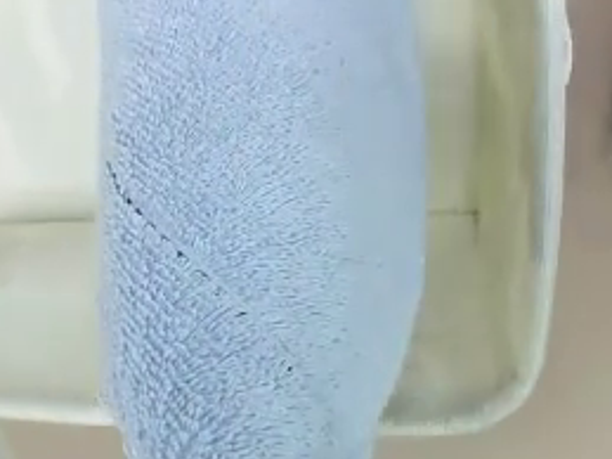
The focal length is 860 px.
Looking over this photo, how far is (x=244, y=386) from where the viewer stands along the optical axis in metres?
0.13

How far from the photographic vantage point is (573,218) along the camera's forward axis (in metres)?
0.38

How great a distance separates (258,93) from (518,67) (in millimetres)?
129

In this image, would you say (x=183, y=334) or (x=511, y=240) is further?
(x=511, y=240)

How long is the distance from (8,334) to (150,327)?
212mm

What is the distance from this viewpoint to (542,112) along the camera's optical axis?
0.716 ft

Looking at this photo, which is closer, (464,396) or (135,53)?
(135,53)

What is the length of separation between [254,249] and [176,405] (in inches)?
1.11

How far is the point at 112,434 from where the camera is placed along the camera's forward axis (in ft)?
1.56

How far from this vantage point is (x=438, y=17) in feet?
1.13

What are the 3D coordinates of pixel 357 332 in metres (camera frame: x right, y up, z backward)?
(0.009, -0.017, -0.145)

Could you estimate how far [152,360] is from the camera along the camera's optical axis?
0.13 meters

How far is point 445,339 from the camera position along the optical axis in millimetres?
298

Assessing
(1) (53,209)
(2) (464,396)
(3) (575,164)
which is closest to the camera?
(2) (464,396)

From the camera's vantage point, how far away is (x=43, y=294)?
342 millimetres

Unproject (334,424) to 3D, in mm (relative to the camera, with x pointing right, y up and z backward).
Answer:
(5, -31, -134)

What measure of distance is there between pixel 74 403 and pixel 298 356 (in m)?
0.18

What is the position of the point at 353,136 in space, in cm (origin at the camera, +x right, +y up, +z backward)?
(0.9, 1.7, -15.7)

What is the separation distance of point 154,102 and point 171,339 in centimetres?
4.4

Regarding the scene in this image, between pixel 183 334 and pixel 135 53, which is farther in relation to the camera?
pixel 135 53

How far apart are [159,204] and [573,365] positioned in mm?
327

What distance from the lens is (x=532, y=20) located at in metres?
0.21

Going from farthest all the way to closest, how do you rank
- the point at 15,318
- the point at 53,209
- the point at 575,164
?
the point at 53,209 → the point at 575,164 → the point at 15,318
